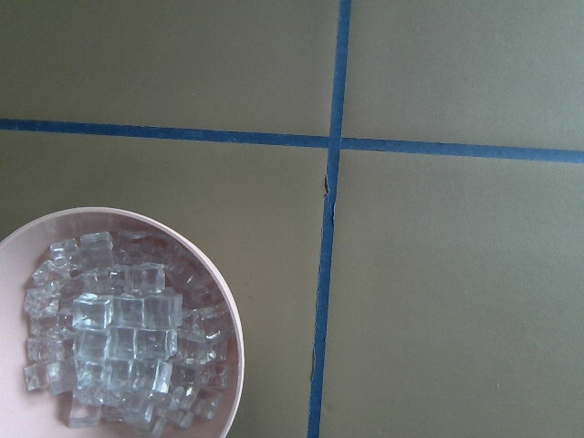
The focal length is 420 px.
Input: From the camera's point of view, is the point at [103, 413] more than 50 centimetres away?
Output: no
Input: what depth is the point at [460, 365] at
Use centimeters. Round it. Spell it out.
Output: thirty-six centimetres
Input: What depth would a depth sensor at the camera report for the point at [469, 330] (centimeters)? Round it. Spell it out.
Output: thirty-six centimetres
